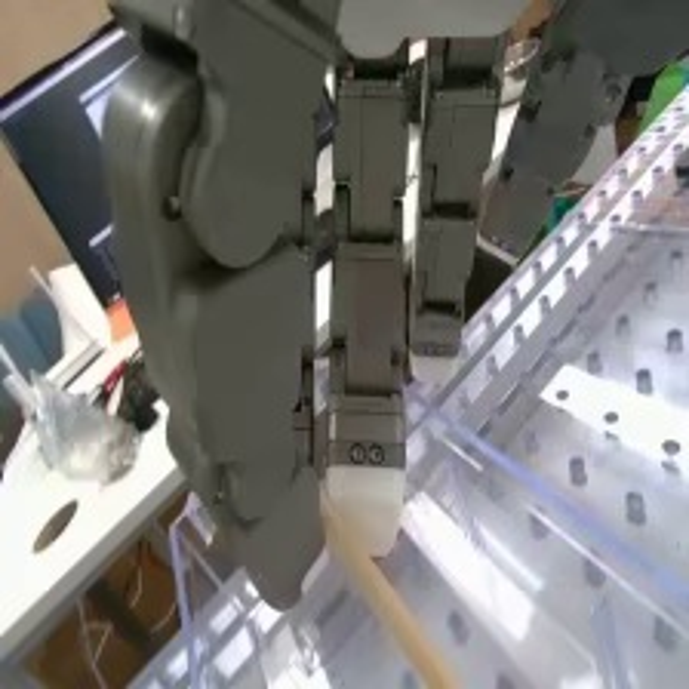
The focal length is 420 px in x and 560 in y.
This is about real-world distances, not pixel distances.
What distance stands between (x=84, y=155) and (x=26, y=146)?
3.53 inches

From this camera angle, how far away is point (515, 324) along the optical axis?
266 millimetres

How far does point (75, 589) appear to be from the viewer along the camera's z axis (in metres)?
0.462

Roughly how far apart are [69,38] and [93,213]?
1.832 m

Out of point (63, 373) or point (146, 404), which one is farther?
point (63, 373)

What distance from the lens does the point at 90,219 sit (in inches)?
30.42

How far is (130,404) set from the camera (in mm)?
600

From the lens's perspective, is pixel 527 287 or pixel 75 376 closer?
pixel 527 287

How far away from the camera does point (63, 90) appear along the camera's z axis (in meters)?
0.734

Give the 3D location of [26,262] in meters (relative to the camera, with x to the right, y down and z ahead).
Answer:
(-1.640, -0.306, 2.122)

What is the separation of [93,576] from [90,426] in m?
0.133

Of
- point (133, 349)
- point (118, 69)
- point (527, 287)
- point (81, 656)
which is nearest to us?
point (527, 287)

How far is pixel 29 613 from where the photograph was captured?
444 mm

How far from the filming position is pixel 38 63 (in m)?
2.014

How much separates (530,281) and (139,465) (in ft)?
1.606

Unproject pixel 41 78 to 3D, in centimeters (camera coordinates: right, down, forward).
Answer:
(-53.3, -34.6, 72.5)

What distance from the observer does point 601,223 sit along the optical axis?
293mm

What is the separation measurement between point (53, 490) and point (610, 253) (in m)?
0.736

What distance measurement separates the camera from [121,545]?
47.8 cm

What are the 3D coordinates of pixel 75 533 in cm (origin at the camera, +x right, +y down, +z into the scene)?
(-32.8, 17.2, 50.0)

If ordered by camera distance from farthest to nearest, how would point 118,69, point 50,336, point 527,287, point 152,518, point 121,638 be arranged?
point 50,336, point 121,638, point 118,69, point 152,518, point 527,287

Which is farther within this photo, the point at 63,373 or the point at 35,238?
the point at 35,238

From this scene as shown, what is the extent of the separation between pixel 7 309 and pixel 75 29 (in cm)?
110.5
